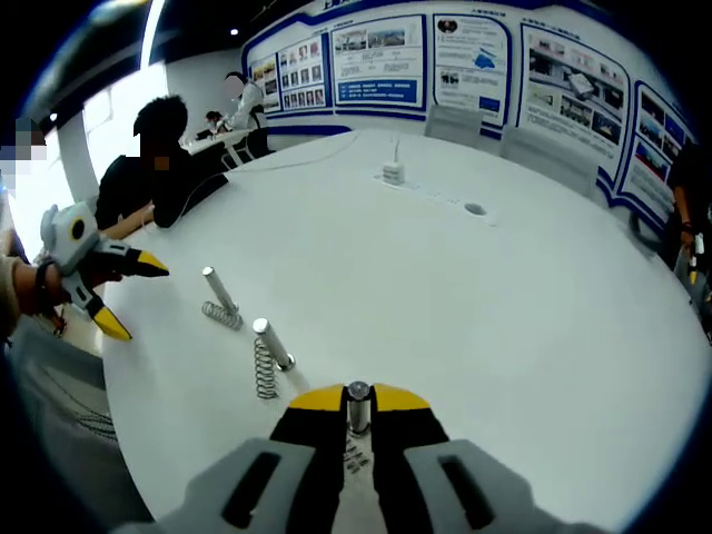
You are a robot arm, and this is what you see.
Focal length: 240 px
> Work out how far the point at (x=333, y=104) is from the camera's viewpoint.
About 226.1 centimeters
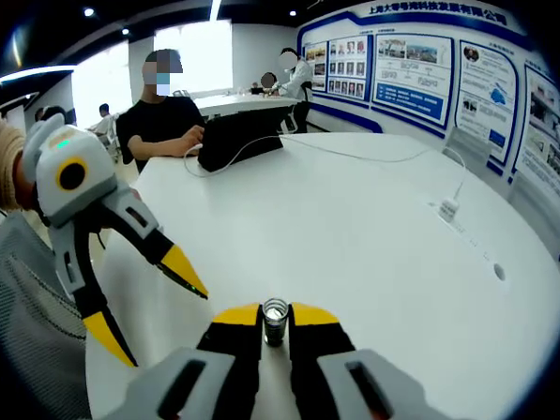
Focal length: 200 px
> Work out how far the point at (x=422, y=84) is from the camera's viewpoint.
About 138.8 centimeters
